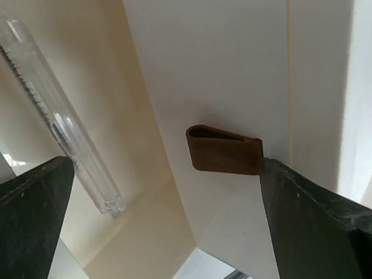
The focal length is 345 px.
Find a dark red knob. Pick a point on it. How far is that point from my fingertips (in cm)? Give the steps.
Where the fingertips would meet: pixel (164, 165), depth: about 14.9 cm
Dark red knob: pixel (224, 150), depth: about 15.5 cm
Ahead = object depth - fingertip depth = 15.5 - 14.9 = 0.6 cm
Right of the fingertips: about 2.7 cm
Down from the fingertips: about -0.6 cm
Total distance = sqrt(ahead^2 + right^2 + down^2) = sqrt(0.6^2 + 2.7^2 + (-0.6)^2) = 2.8 cm
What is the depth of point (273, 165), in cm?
13.2
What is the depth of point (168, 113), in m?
0.17
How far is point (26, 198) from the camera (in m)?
0.11
